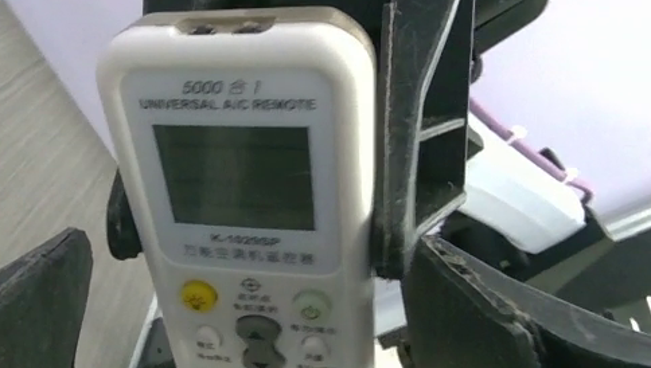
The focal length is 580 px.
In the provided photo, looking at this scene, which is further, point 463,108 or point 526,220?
point 526,220

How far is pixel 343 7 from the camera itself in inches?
6.95

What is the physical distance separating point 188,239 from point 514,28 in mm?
232

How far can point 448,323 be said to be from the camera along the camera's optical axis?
0.376 ft

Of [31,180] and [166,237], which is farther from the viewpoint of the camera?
[31,180]

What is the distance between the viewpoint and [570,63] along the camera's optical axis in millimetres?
801

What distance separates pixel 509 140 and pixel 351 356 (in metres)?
0.333

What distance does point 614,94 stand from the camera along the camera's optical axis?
2.702ft

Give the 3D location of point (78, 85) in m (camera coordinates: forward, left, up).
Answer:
(0.735, 0.327, 0.131)

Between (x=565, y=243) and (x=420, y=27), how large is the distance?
386mm

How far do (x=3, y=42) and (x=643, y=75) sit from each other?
32.01 inches

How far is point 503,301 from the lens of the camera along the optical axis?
9.8 cm

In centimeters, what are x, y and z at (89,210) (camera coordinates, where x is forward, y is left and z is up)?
(64.4, 27.2, -3.0)

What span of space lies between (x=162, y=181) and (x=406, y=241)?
0.164ft

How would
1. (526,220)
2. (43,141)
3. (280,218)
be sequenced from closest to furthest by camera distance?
(280,218)
(526,220)
(43,141)

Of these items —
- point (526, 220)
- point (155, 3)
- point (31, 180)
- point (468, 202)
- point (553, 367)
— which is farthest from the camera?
point (31, 180)

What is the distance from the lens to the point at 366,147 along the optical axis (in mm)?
99

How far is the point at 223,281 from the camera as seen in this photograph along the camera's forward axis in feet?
0.380

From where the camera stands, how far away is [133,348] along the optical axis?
0.614 metres

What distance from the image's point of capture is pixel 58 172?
2.025 ft

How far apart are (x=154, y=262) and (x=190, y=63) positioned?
0.150 ft

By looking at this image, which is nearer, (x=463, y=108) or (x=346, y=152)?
(x=346, y=152)

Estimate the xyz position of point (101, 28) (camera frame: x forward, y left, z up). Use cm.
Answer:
(72.6, 29.2, 20.3)
